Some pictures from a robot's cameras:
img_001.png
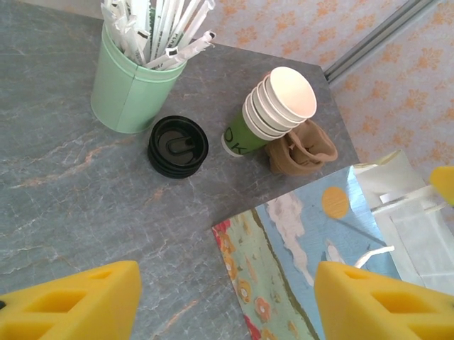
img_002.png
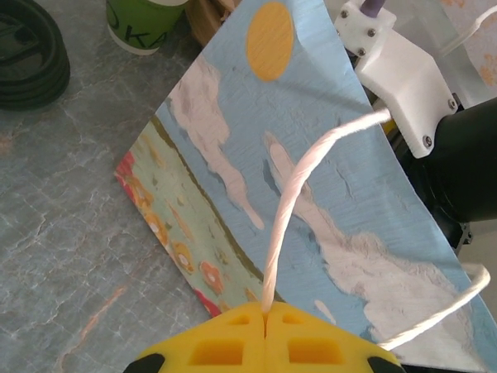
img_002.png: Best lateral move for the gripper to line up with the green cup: left.
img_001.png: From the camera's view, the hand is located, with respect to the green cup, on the right.
